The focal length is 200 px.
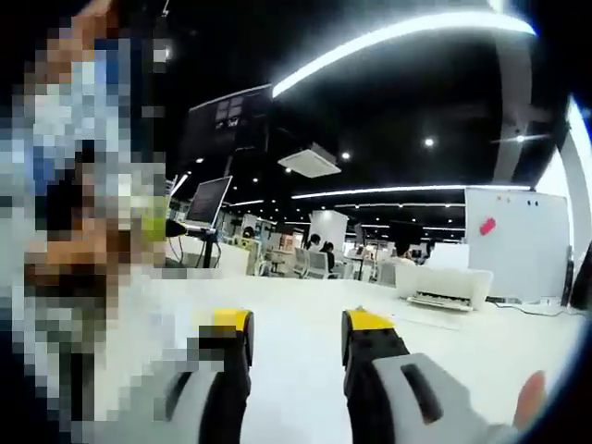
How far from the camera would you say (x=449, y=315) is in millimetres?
407

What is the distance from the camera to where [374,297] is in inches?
26.46

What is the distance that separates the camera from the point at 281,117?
275.3cm

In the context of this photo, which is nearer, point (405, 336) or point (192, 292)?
point (405, 336)

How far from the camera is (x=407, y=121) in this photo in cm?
219.4

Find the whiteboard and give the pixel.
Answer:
[514, 239]

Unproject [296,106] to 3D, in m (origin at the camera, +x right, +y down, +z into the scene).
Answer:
(-0.004, -1.729, 2.484)

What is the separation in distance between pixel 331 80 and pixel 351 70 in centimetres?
30.0

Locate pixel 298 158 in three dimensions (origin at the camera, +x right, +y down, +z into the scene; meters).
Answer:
(0.028, -1.215, 3.447)

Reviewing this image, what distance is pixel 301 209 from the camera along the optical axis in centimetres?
541.0

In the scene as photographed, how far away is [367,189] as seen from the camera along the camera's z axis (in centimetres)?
442.7

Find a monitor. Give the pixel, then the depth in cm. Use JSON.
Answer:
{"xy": [209, 201], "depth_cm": 83.7}

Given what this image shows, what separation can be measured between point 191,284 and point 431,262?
1.03m

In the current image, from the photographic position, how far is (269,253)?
16.102 ft

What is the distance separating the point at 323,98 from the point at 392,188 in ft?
8.92

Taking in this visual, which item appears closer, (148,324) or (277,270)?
(148,324)

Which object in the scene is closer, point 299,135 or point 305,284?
point 305,284

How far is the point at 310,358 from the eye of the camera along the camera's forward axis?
20.4 centimetres

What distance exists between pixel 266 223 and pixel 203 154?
167.94 inches
